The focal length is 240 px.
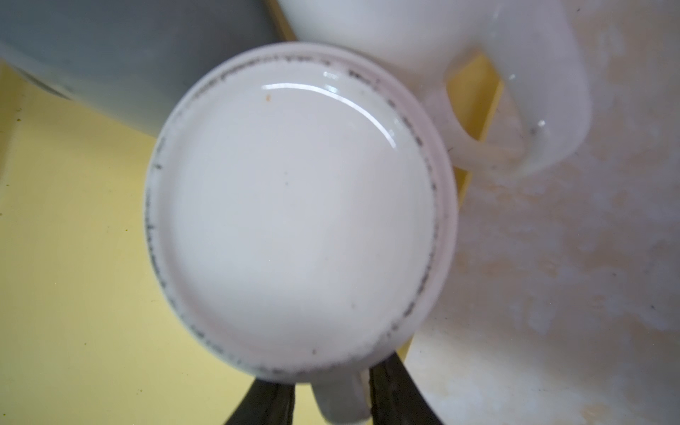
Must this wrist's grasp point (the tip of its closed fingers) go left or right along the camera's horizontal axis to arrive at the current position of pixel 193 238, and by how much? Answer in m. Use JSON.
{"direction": "left", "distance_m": 0.033}

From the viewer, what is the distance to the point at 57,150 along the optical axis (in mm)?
149

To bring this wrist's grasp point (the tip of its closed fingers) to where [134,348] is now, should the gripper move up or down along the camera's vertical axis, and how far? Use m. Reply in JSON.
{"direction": "down", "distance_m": 0.035}

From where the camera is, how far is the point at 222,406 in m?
0.145

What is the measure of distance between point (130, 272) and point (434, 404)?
196 mm

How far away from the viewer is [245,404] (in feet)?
0.196

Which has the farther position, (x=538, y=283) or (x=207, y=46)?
(x=538, y=283)

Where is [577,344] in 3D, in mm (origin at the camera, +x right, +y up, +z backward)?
(135, -73, -130)

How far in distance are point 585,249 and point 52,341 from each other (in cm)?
32.3

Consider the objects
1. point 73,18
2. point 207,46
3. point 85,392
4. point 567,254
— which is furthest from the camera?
point 85,392

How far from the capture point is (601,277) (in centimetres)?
12.9

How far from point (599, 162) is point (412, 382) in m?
0.152

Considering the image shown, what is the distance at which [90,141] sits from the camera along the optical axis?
147 mm

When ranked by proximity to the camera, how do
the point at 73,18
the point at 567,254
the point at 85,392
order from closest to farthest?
1. the point at 73,18
2. the point at 567,254
3. the point at 85,392

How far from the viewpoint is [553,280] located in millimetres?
130

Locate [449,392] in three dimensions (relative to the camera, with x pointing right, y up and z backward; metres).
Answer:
(0.069, -0.102, -0.136)

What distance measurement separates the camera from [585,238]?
0.423ft

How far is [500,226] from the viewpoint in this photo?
132 mm

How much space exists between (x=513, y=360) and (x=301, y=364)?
0.141 metres

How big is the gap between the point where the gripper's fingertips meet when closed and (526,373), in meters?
0.123

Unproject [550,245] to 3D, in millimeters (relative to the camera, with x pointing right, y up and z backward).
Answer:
(121, -23, -130)

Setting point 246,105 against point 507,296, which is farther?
point 507,296

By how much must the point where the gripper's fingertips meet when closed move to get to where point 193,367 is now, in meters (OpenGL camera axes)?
(-0.082, -0.044, -0.051)

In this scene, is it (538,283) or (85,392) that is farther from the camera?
(85,392)

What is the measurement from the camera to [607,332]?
12.9cm

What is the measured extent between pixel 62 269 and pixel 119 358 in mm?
64

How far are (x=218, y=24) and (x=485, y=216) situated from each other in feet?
0.481
